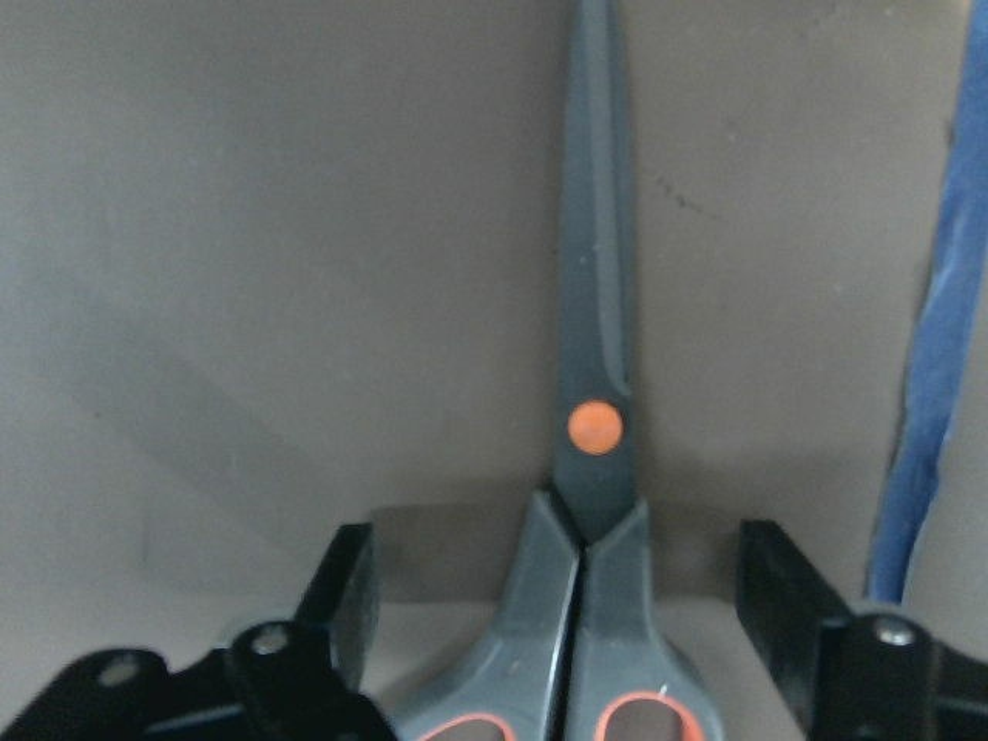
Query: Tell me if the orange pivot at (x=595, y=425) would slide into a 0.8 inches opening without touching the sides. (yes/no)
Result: Yes.
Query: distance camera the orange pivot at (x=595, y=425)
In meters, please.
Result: 0.135 meters.
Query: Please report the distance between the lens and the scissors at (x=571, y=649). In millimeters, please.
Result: 144 millimeters.
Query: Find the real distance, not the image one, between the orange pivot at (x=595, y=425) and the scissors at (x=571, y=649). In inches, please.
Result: 1.8 inches.
